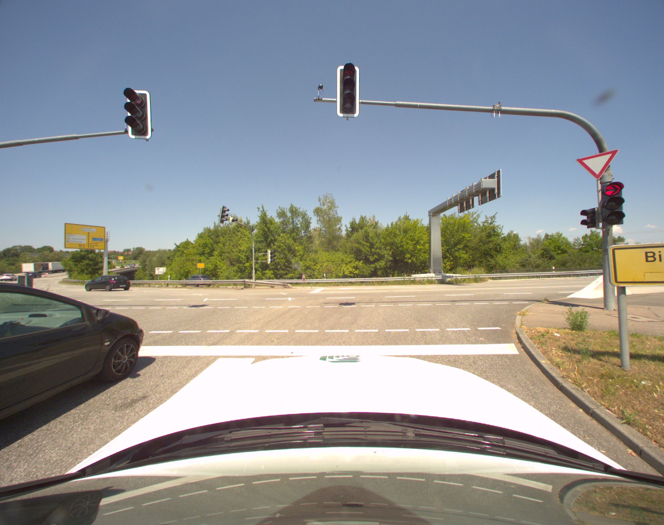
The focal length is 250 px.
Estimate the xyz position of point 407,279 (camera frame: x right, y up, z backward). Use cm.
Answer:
(730, -190, -2552)

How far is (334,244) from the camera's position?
3850cm

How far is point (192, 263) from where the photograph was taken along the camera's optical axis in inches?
1799

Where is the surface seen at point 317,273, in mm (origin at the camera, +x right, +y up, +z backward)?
(-2301, -1438, -29543)

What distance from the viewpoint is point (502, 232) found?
33101 millimetres

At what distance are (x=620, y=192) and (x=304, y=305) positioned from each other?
992 centimetres

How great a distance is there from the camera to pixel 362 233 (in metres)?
30.8

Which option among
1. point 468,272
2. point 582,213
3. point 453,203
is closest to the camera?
point 582,213

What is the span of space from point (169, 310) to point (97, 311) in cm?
699

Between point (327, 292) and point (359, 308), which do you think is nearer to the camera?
point (359, 308)

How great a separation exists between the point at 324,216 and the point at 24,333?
1583 inches

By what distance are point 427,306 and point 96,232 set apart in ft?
160

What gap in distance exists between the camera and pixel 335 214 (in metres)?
40.6

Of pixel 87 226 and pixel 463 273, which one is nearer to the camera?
pixel 463 273

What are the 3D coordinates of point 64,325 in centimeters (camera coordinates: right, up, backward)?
(-314, -73, -287)

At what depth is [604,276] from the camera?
3203 millimetres

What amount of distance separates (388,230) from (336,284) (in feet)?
28.4

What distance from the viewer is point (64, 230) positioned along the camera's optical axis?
112ft

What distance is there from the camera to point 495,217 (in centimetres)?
3239

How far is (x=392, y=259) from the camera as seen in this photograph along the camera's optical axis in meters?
29.2

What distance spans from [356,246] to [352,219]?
6360mm

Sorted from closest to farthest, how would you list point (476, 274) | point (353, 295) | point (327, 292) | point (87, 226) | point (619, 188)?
point (619, 188) → point (353, 295) → point (327, 292) → point (476, 274) → point (87, 226)

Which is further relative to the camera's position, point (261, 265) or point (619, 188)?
point (261, 265)
